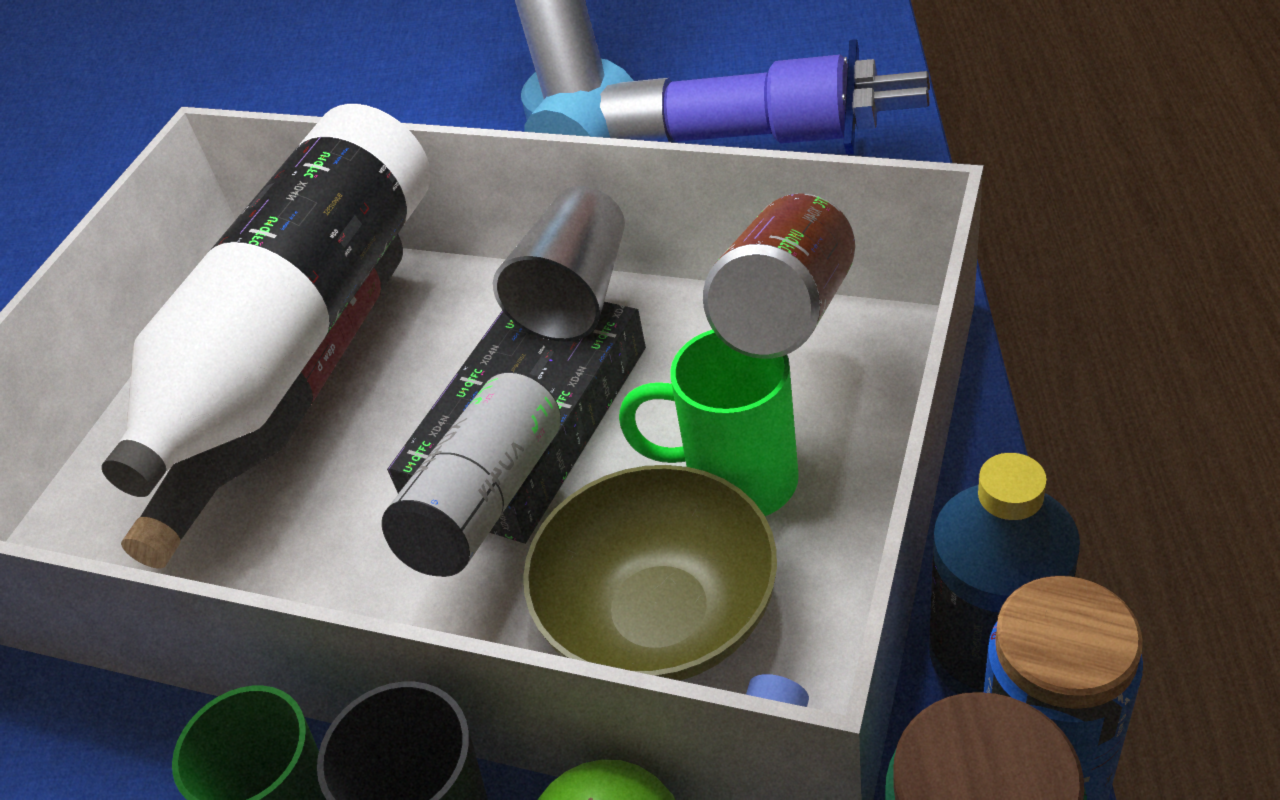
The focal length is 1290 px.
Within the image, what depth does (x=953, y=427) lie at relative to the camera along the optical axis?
0.821m

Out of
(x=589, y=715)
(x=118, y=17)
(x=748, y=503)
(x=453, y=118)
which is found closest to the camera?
(x=589, y=715)

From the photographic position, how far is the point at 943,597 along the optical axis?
0.647 m

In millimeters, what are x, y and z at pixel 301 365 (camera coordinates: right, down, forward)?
(-208, -21, 792)

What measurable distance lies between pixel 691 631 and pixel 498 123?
559 millimetres

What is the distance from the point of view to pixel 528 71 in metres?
1.173

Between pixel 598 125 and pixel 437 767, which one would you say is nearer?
pixel 437 767

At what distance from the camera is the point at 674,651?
0.730m

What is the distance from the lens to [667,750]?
0.630m

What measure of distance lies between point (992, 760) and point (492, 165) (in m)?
0.567

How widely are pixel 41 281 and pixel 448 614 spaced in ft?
1.204

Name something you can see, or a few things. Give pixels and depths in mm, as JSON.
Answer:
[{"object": "jar", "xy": [1071, 666], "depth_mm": 549}, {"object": "mug", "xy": [726, 435], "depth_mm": 733}]

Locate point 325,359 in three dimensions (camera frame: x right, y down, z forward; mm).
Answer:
(-217, -28, 887)

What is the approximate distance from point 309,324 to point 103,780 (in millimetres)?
288

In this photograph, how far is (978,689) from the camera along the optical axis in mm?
679

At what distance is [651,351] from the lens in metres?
0.902

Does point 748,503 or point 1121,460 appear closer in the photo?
point 748,503

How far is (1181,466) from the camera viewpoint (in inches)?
70.50
